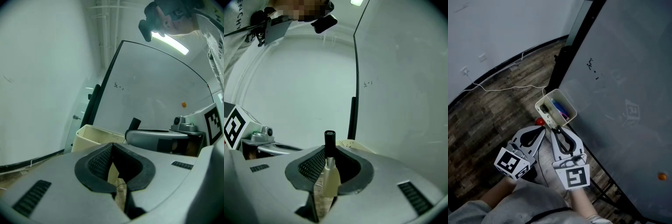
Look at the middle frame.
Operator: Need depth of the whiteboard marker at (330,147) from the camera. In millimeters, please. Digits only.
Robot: 94
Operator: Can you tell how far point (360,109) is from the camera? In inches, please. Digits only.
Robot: 9
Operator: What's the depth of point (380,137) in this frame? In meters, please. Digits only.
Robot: 0.13
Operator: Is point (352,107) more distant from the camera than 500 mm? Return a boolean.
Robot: false
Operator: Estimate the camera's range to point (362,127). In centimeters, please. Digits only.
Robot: 20
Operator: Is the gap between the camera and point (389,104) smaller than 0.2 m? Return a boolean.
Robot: true
